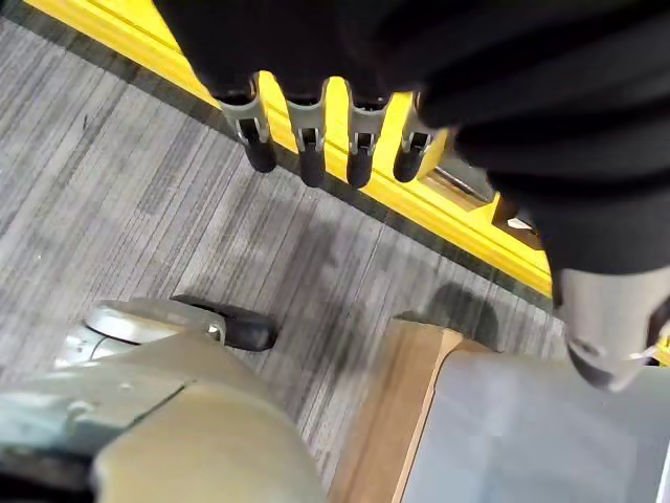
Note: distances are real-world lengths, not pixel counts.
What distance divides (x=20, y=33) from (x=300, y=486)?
80.9cm

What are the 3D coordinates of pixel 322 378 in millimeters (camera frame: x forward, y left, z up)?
(644, 38, -216)

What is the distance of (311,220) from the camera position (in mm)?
658

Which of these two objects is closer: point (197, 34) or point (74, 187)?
point (197, 34)

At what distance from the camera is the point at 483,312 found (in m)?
0.765

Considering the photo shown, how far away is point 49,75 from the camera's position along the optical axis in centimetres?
54.1

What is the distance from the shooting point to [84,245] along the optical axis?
0.537m

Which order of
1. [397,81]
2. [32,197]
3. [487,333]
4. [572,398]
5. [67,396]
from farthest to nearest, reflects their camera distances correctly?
[487,333] > [32,197] > [572,398] > [67,396] > [397,81]

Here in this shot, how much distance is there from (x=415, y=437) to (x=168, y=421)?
1.524 ft

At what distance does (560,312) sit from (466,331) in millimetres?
719

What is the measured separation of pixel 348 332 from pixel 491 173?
61.9cm

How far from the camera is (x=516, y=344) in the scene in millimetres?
787

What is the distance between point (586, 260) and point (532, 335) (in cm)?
86.7

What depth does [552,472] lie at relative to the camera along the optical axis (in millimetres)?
315

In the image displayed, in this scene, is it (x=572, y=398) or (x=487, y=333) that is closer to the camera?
(x=572, y=398)

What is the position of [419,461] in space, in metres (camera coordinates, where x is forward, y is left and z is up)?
(0.485, -0.113, -0.285)

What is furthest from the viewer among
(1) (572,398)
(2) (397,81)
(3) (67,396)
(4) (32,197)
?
(4) (32,197)

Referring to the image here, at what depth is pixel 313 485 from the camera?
16.2cm

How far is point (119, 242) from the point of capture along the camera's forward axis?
0.553 meters

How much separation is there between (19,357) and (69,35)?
21.17 inches

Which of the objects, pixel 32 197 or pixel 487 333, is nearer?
pixel 32 197

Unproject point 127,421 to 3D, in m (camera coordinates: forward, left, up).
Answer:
(0.124, 0.081, -0.058)

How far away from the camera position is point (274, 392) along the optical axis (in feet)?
2.013
